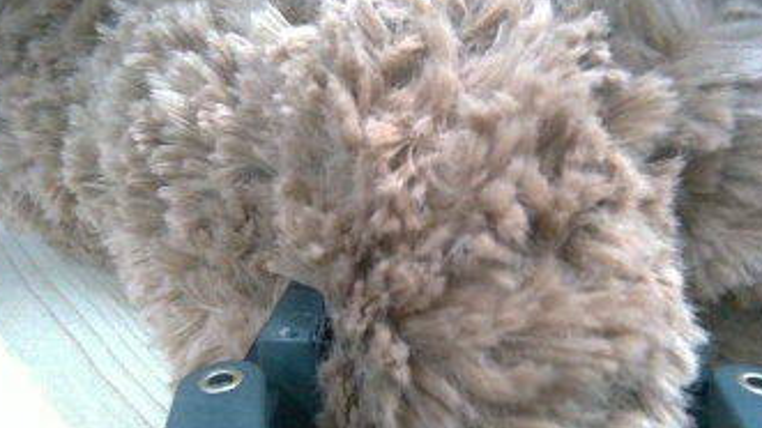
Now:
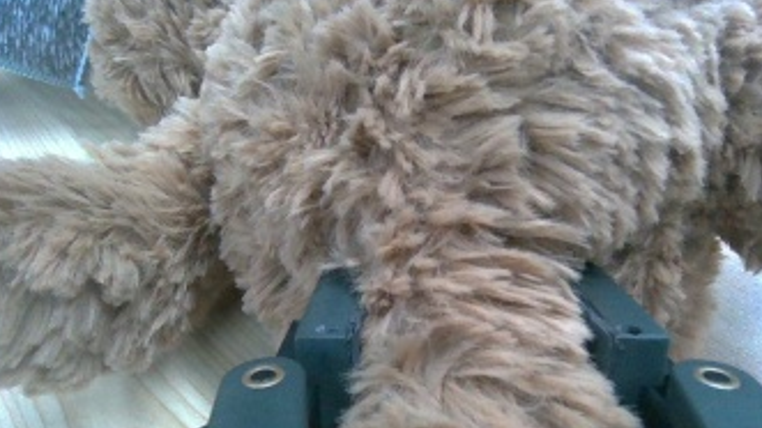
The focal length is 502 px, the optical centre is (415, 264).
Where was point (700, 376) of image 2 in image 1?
on the gripper
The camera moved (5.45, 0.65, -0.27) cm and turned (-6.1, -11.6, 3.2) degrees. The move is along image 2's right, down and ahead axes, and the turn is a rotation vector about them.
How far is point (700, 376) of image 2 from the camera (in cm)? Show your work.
Match in image 1: it moves with the camera, so can't triangulate
Depth by eye ≈ 6.9 cm
